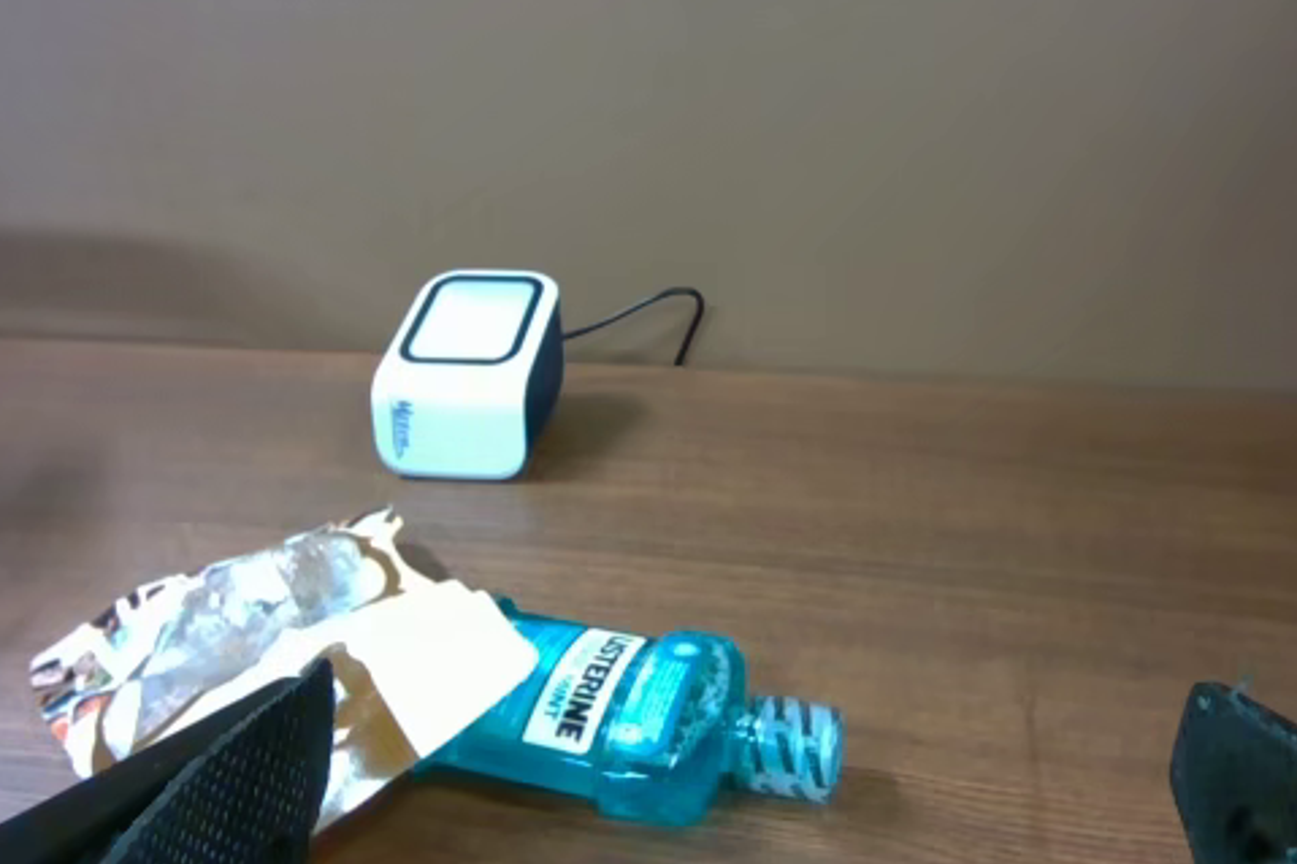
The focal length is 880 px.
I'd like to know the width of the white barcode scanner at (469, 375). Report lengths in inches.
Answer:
Somewhere near 4.1 inches.
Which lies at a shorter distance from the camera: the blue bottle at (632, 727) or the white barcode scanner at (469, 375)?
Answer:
Going with the blue bottle.
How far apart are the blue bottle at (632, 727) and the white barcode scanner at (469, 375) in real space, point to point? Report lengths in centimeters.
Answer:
Looks like 26.6 centimeters.
